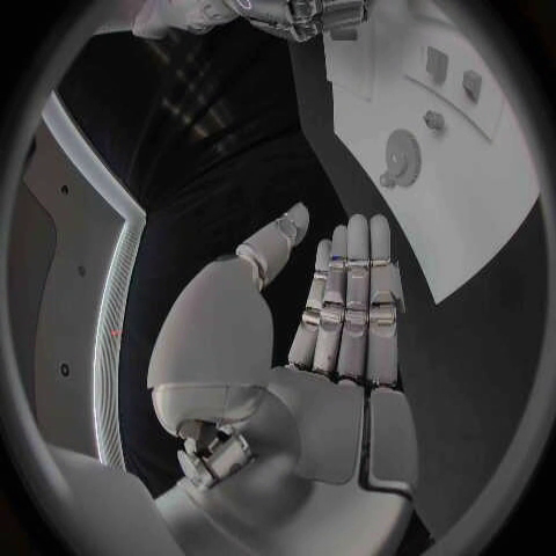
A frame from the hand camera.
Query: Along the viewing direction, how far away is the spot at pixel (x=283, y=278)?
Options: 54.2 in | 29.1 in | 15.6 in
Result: 29.1 in
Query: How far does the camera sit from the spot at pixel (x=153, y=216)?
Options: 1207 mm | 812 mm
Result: 1207 mm
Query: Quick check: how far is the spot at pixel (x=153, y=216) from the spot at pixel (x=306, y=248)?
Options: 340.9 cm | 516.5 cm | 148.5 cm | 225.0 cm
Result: 148.5 cm
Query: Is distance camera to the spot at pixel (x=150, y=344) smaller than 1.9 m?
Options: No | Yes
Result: Yes
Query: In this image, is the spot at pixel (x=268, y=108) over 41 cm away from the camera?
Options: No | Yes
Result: Yes
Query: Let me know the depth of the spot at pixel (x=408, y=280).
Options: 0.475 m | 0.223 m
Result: 0.223 m
